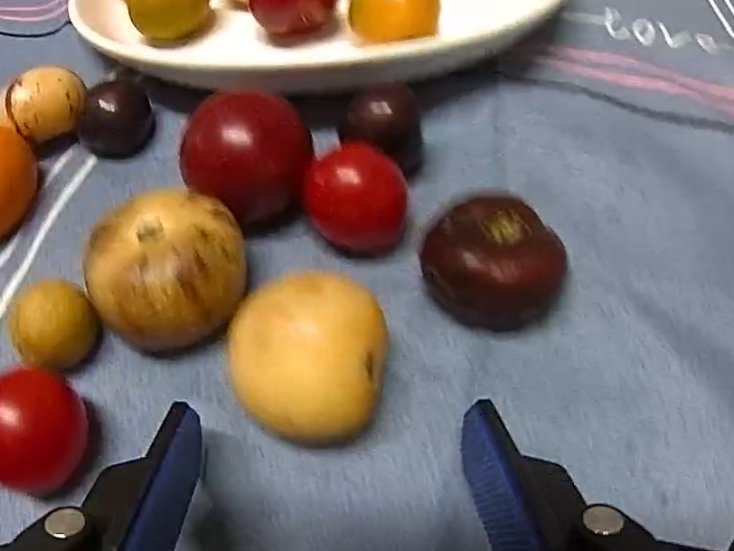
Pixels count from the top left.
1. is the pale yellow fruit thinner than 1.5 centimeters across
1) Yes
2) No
2
